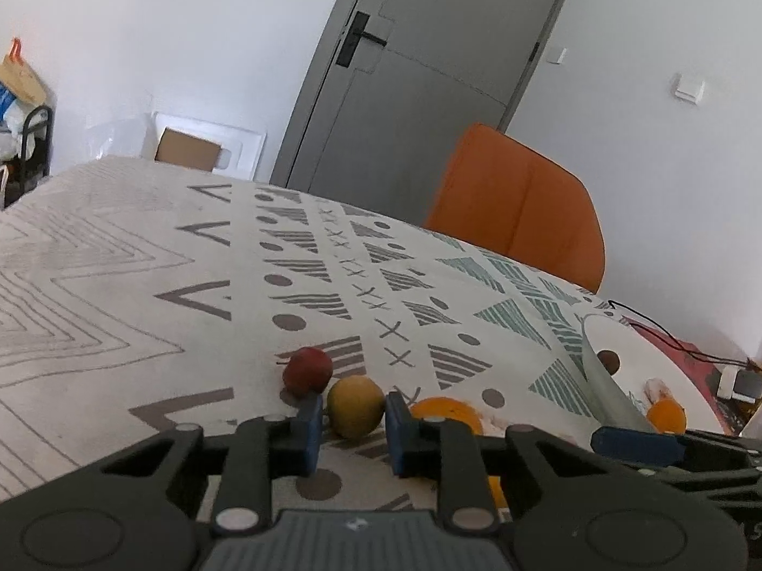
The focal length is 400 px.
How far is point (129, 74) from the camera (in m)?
1.166
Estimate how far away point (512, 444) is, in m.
0.089
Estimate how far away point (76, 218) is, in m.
0.225
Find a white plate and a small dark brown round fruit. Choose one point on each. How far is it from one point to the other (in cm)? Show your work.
White plate: pixel (643, 361), depth ≈ 34.6 cm
Small dark brown round fruit: pixel (307, 373), depth ≈ 17.5 cm
Difference across the image ≈ 32.8 cm
Depth difference = 34.6 - 17.5 = 17.1 cm
Straight-line distance = √(difference across the image² + depth difference²) = √(32.8² + 17.1²) = 37.0 cm
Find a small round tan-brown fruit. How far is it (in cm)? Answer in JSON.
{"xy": [355, 400], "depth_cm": 15.2}
